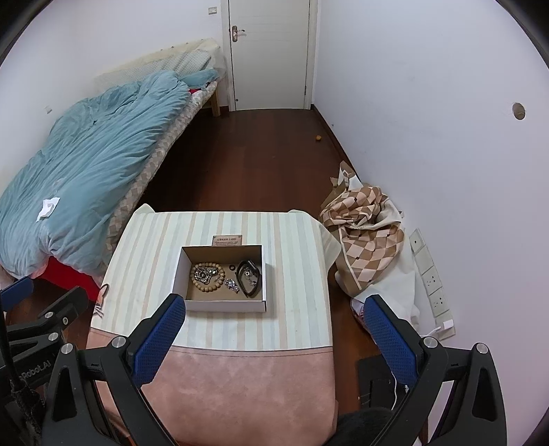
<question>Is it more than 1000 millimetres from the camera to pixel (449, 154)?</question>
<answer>No.</answer>
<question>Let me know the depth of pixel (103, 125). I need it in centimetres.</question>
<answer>99.7 centimetres.</answer>
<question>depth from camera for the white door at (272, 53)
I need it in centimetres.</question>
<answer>173.3 centimetres.</answer>
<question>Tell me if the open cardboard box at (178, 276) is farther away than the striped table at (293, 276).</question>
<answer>No.</answer>
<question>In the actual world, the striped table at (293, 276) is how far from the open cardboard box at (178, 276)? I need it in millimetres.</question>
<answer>247 millimetres.</answer>
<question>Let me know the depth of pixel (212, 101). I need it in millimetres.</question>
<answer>2025 millimetres.</answer>
